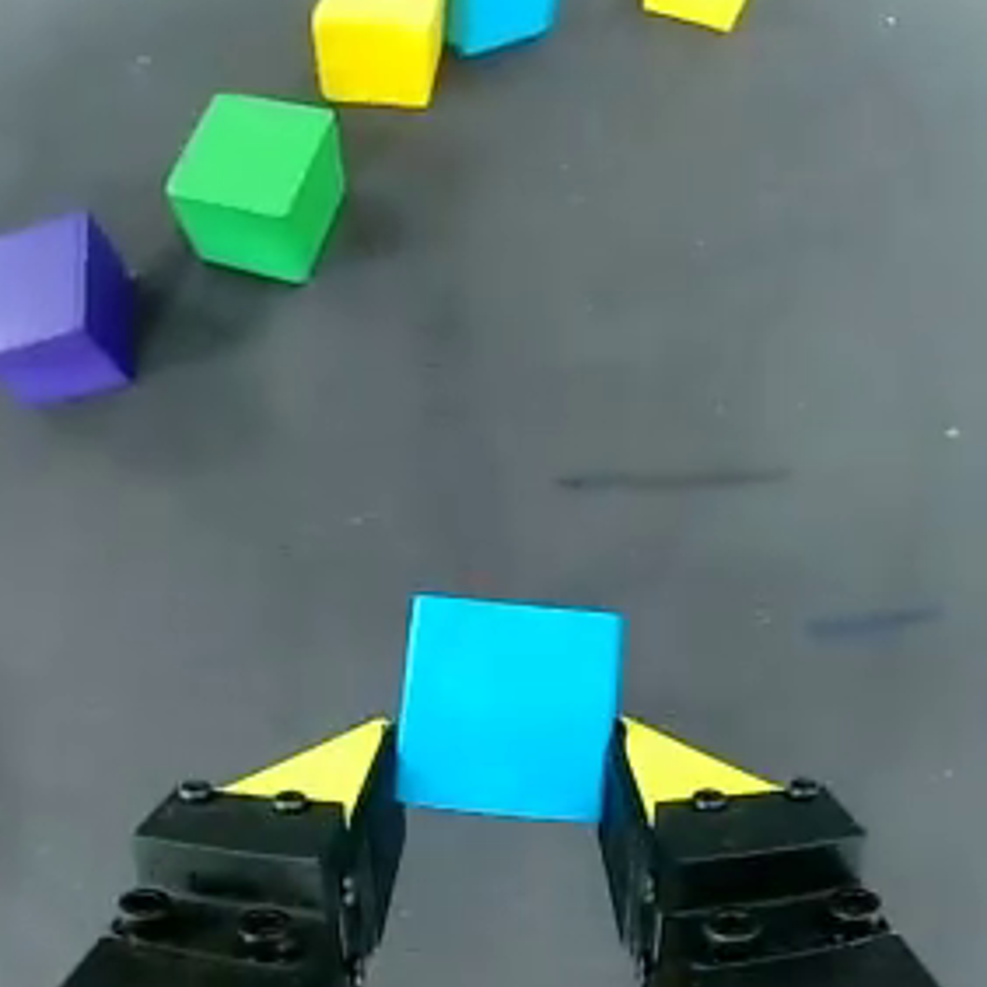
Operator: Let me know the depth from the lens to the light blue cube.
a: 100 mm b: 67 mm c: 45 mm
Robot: a: 100 mm
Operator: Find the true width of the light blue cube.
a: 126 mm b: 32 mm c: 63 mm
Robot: b: 32 mm
